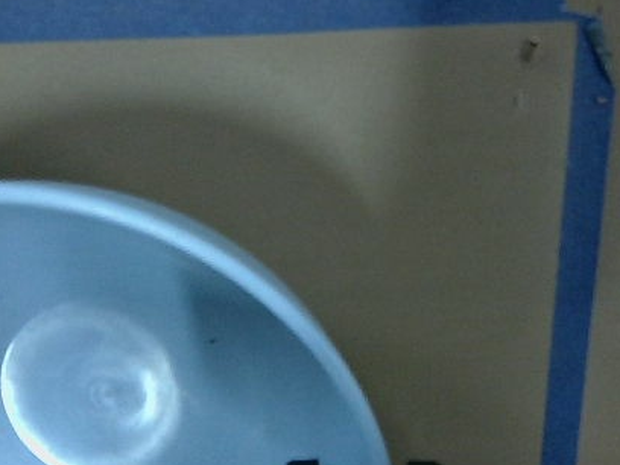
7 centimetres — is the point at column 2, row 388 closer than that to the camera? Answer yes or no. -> No
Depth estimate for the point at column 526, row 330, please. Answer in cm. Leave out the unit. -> 17.8
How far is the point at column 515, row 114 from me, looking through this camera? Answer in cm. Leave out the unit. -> 16.2
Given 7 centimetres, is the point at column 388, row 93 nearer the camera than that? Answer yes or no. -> No
